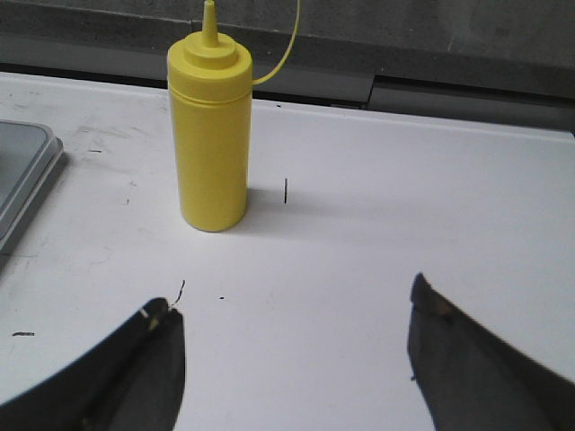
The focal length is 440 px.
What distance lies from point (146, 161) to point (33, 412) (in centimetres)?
43.7

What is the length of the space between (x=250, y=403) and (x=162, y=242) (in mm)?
165

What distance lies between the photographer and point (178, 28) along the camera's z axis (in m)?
0.51

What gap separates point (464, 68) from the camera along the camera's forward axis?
53.8 centimetres

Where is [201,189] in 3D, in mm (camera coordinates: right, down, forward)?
(-72, -13, 382)

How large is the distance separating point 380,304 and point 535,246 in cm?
19.0

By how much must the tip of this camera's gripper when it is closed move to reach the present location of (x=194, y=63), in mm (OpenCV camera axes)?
(-65, -130, 190)

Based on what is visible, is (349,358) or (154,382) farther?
(349,358)

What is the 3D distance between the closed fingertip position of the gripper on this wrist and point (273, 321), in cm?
25.7

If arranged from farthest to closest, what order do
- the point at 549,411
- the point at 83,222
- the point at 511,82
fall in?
the point at 511,82
the point at 83,222
the point at 549,411

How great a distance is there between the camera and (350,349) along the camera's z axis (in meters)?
0.35

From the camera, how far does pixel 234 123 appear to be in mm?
335

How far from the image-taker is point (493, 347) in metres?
0.08

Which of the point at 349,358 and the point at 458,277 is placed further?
the point at 458,277

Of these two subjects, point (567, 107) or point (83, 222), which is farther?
point (567, 107)

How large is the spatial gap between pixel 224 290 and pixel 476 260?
0.804 ft

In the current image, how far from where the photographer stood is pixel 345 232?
442 mm

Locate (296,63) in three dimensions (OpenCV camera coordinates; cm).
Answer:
(1.4, -17.4, 54.5)

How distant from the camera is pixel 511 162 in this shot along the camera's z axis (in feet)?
1.79

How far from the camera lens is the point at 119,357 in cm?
8.2

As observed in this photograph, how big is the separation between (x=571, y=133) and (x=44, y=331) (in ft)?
2.19

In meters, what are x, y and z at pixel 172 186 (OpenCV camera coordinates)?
(-0.116, -0.019, 0.460)

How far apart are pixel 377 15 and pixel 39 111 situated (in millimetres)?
430

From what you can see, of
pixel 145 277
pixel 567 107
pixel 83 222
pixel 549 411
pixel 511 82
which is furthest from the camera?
pixel 567 107

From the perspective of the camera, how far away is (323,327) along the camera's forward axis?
1.200ft

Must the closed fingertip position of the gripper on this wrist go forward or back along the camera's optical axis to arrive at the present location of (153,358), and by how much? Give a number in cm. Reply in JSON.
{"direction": "back", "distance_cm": 2.3}

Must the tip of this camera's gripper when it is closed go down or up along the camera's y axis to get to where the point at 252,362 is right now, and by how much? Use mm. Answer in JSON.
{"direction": "down", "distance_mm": 88}
